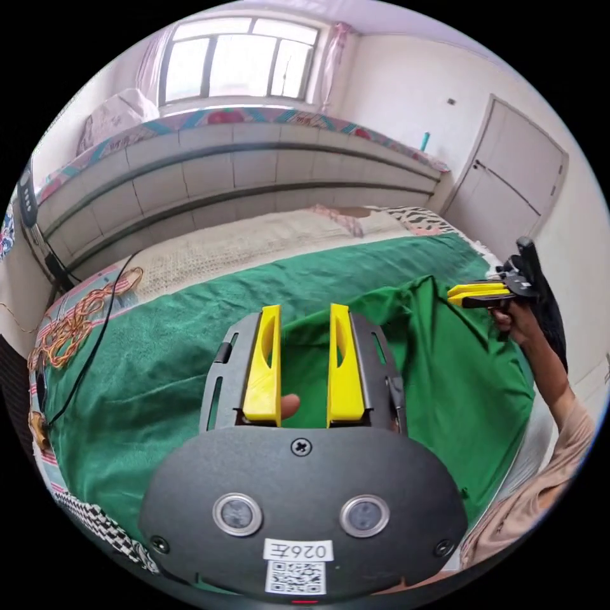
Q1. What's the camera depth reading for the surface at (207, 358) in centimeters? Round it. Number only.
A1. 24

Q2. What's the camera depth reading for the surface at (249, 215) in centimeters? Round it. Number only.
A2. 93

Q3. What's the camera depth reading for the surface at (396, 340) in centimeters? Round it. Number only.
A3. 30

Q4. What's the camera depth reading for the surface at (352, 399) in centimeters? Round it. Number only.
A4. 7

